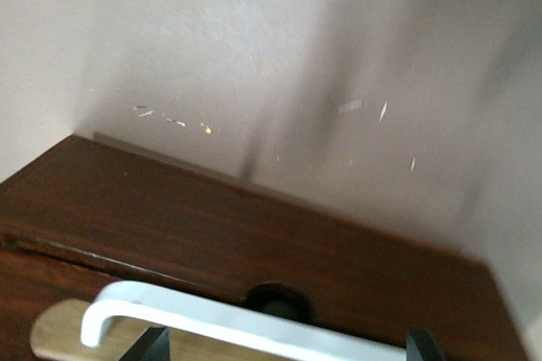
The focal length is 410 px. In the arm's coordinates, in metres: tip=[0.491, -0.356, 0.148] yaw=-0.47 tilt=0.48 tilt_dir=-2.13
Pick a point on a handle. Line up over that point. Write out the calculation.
Handle: at (290, 334)
Going straight down, the gripper lands at: (289, 331)
Gap right in the picture ~ 0.000 m
Gap up in the picture ~ -0.004 m
Picture right, in the arm's axes = (cos(yaw), sin(yaw)) = (cos(-0.47), sin(-0.47)) = (0.892, -0.453)
Picture up, in the arm's axes = (-sin(yaw), cos(yaw)) = (0.453, 0.892)
Move = gap right * picture right + gap up * picture up = 0.000 * (0.892, -0.453) + (-0.004) * (0.453, 0.892) = (-0.002, -0.004) m
Target = tip + move = (0.491, -0.356) + (-0.002, -0.004) = (0.489, -0.360) m
Distance to move = sqrt((-0.002)**2 + (-0.004)**2) = 0.004 m
Lined up to begin with (within 0.02 m)? 0.004 < 0.02, so yes
